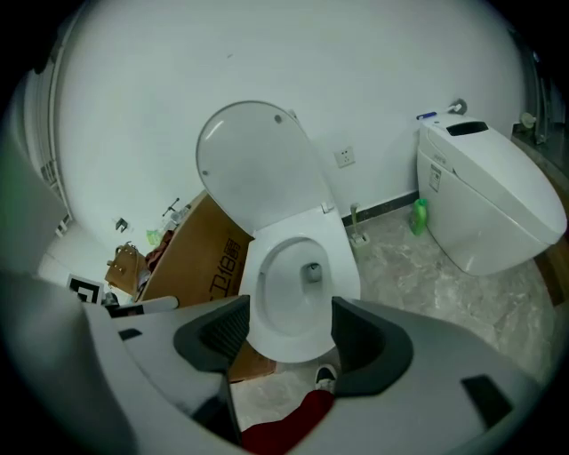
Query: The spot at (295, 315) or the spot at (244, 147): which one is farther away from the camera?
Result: spot at (295, 315)
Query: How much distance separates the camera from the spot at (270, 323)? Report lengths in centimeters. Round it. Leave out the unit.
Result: 36
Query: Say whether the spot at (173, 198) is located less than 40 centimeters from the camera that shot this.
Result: No
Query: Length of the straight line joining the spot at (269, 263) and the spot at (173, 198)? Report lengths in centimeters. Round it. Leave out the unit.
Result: 76
